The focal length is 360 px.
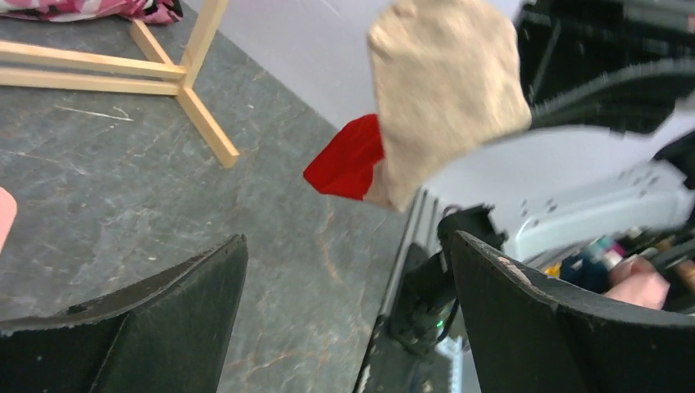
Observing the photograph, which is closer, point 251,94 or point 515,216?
point 515,216

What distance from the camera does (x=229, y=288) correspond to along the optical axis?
0.409 ft

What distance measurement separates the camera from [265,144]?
530 millimetres

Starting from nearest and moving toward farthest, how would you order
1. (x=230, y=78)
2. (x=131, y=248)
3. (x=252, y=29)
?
(x=131, y=248)
(x=230, y=78)
(x=252, y=29)

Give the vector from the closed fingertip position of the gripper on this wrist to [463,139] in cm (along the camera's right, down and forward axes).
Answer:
(5.8, -4.8, 2.9)

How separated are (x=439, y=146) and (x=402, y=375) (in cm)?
30.6

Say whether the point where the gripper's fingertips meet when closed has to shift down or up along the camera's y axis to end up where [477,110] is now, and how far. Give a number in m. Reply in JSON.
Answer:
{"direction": "up", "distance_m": 0.062}

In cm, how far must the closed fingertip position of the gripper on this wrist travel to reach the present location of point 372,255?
36.2

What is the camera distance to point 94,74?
39.3cm

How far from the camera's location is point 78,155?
335mm

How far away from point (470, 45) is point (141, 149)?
358mm

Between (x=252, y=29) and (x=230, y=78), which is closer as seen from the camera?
(x=230, y=78)

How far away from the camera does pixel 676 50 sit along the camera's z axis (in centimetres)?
18.0

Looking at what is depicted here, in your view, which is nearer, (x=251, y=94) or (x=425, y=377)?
(x=425, y=377)

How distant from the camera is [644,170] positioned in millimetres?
392

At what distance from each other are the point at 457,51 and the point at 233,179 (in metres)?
0.335

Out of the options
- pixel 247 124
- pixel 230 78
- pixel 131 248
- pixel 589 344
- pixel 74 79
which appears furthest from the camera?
pixel 230 78

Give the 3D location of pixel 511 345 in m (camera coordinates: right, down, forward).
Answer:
(0.042, 0.039, 0.093)

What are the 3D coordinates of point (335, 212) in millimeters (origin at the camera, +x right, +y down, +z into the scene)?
(-26, 22, 521)

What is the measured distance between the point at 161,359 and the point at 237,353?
0.808 feet

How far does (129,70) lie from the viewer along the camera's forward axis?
0.401 metres

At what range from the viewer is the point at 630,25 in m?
0.183

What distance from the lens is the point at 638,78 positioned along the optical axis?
18.0 cm

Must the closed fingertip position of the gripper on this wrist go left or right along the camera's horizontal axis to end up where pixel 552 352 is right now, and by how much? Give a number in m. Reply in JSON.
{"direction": "right", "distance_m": 0.044}

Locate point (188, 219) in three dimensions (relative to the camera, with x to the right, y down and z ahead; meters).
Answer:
(-0.169, 0.023, 0.362)

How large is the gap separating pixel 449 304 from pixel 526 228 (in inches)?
6.74

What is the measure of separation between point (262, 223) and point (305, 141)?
22.7cm
